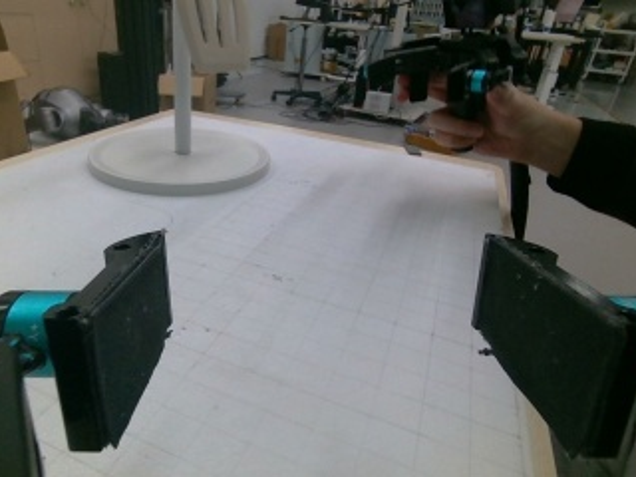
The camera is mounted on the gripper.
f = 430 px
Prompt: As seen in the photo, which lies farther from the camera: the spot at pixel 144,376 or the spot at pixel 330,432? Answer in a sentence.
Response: The spot at pixel 330,432, it's more distant.

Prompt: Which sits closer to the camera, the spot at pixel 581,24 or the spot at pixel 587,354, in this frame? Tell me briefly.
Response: Looks like the spot at pixel 587,354.

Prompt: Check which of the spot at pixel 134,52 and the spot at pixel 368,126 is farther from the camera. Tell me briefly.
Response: Farther: the spot at pixel 368,126

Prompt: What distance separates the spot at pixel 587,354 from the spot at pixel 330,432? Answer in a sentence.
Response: It's about 0.158 m.

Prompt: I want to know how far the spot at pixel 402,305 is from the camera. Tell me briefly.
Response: 0.307 m from the camera.

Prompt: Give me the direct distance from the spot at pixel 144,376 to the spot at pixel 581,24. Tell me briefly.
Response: About 5.893 m, straight-line.

